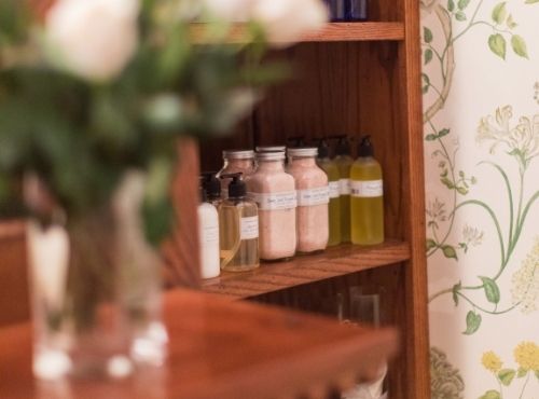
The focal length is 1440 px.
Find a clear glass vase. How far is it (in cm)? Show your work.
Pixel: (96, 292)
Edges: (90, 374), (126, 178)
Apparent size = sqrt((126 - 90)**2 + (374 - 178)**2) = 199 px
Actual size ~ 20.4 cm
Distance from the camera = focal length * actual size / apparent size = 1440 * 20.4 / 199 = 147.6 cm
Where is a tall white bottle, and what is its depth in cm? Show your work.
Pixel: (208, 238)
Edges: (202, 189), (210, 277)
Apparent size = sqrt((210 - 202)**2 + (277 - 189)**2) = 88 px
Actual size ~ 14.4 cm
Distance from the camera = focal length * actual size / apparent size = 1440 * 14.4 / 88 = 235.6 cm
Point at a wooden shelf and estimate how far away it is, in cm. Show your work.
Pixel: (327, 32)
Edges: (191, 32), (402, 32)
Apparent size = 402 - 191 = 211 px
Actual size ~ 36.1 cm
Distance from the camera = focal length * actual size / apparent size = 1440 * 36.1 / 211 = 246.4 cm
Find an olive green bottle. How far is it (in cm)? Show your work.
Pixel: (367, 196)
Edges: (365, 136), (368, 244)
Apparent size = sqrt((368 - 365)**2 + (244 - 136)**2) = 108 px
Actual size ~ 19.4 cm
Distance from the camera = focal length * actual size / apparent size = 1440 * 19.4 / 108 = 258.7 cm
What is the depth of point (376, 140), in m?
2.627
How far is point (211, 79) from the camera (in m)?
1.442
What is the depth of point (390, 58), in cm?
258.3
